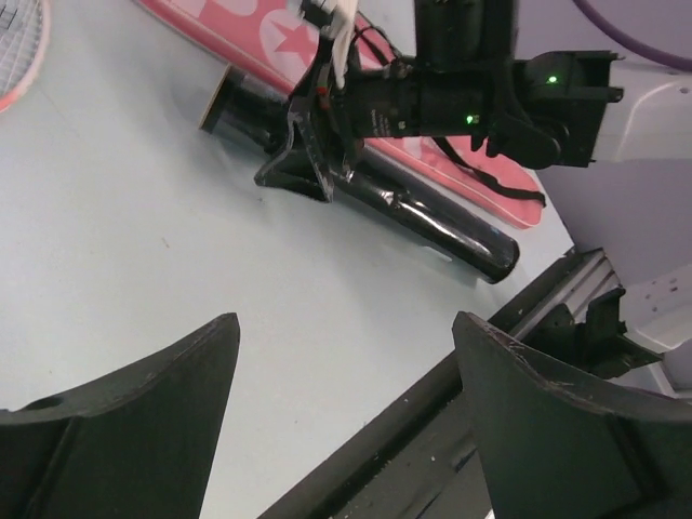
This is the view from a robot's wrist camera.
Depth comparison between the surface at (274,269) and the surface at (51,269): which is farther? the surface at (274,269)
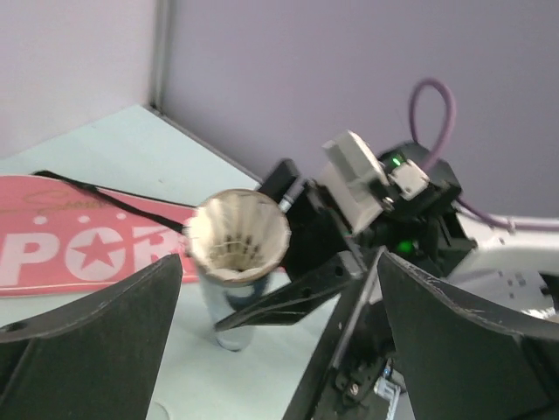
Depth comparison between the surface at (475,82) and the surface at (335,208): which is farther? the surface at (475,82)
